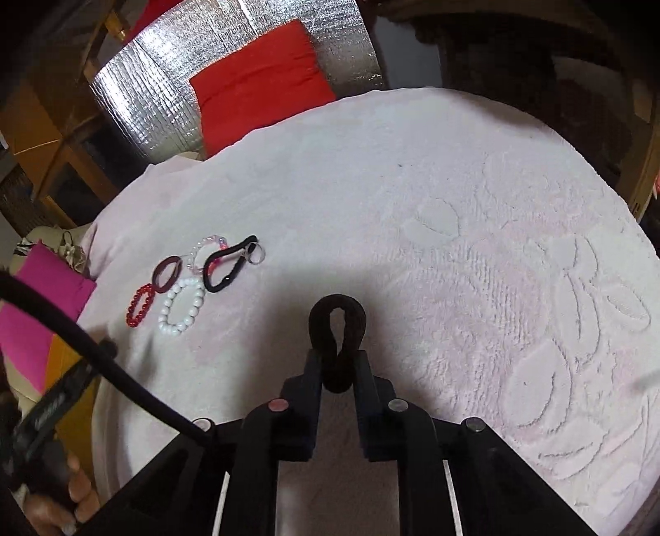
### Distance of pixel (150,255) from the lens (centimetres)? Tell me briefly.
Looking through the camera, pixel (150,255) is about 32.0 centimetres away.

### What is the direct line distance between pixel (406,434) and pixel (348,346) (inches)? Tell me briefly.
From pixel (406,434) to pixel (348,346) it is 2.5 inches.

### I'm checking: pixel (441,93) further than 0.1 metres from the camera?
yes

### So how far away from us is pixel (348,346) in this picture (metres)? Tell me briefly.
The camera sees pixel (348,346) at a depth of 0.126 metres.

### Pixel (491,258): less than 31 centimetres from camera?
yes

